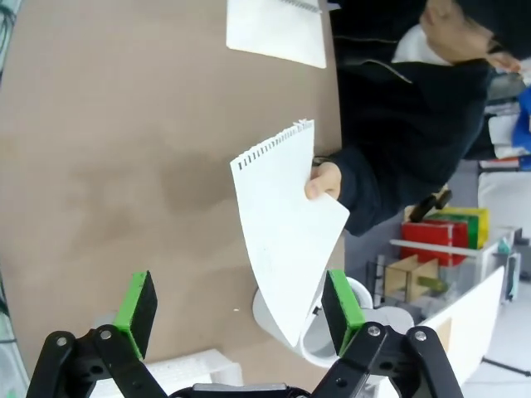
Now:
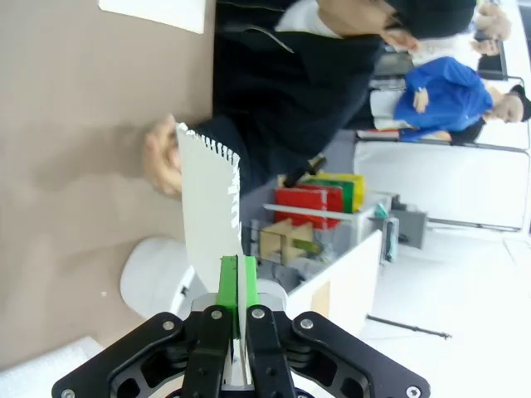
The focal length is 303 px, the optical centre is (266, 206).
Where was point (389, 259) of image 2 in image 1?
[510, 299]
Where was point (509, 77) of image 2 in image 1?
out of view
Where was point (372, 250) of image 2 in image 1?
[494, 288]
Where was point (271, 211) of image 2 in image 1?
[398, 247]
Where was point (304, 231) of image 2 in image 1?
[430, 268]
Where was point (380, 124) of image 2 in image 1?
[500, 153]
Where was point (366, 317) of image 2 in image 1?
[482, 359]
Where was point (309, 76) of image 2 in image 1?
[429, 105]
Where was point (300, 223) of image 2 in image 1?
[426, 259]
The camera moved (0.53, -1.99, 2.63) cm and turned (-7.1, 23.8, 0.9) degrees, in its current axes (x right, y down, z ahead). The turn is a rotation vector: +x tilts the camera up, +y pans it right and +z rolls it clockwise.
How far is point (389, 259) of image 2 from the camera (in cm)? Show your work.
In image 1: (510, 299)
Lens distortion: too large to triangulate
Depth by eye ≈ 192.6 cm
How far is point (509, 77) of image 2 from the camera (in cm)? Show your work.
In image 1: out of view, so can't triangulate
Depth by eye ≈ 247.7 cm
